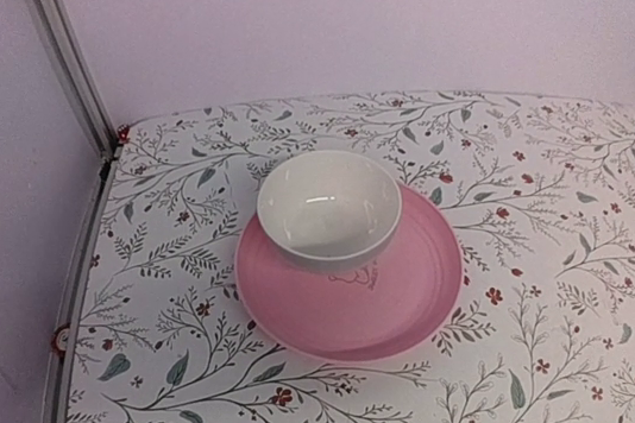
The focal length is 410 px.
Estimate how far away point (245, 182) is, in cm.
43.2
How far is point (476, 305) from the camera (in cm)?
34.2
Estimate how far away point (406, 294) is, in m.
0.346
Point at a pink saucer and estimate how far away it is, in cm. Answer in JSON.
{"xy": [371, 313], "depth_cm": 33.8}
